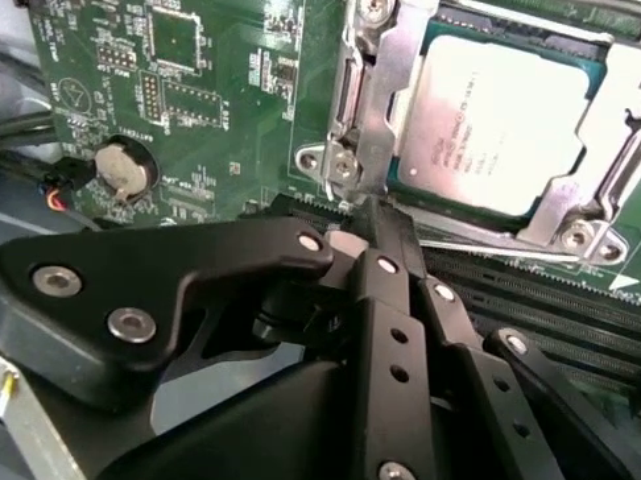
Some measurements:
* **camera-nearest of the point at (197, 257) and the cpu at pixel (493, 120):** point at (197, 257)
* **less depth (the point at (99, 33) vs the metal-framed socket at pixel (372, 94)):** metal-framed socket at pixel (372, 94)
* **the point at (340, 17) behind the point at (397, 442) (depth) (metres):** 0.069
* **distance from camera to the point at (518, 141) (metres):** 0.134
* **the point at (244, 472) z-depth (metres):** 0.065
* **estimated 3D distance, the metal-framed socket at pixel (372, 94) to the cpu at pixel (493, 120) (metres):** 0.032
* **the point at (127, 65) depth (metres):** 0.169
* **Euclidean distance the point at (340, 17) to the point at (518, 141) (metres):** 0.056
